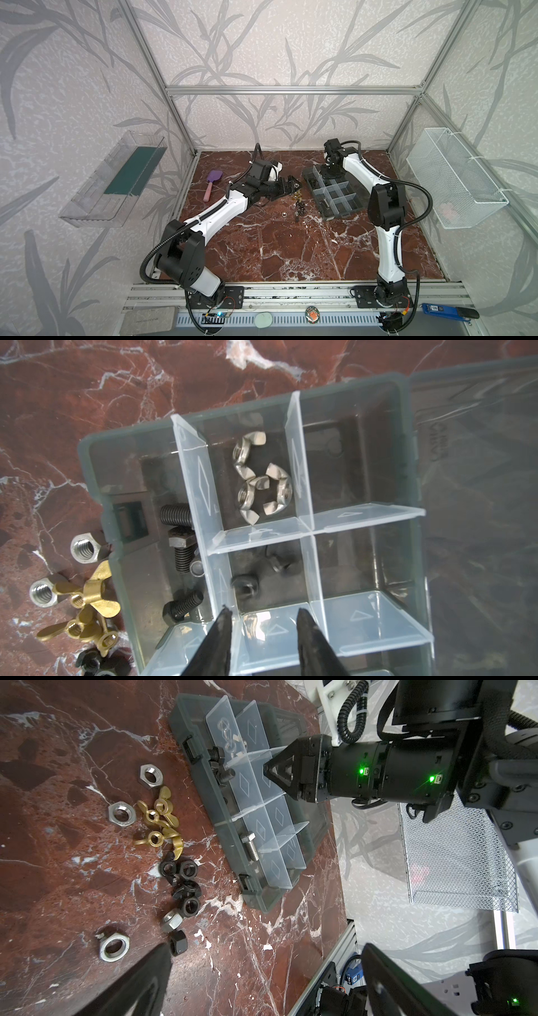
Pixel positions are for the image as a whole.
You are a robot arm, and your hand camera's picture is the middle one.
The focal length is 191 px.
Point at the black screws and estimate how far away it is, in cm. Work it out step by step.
Location: (175, 514)
Edge pixels: (176, 504), (176, 525)
Apparent size = 525 - 504 = 21 px
Actual size ~ 1.6 cm
Depth = focal length * actual size / apparent size = 191 * 1.6 / 21 = 14.6 cm
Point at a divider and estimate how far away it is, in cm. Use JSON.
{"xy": [216, 573], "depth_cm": 12.1}
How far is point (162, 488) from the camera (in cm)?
16.4
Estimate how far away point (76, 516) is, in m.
0.168
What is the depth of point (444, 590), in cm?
17.1
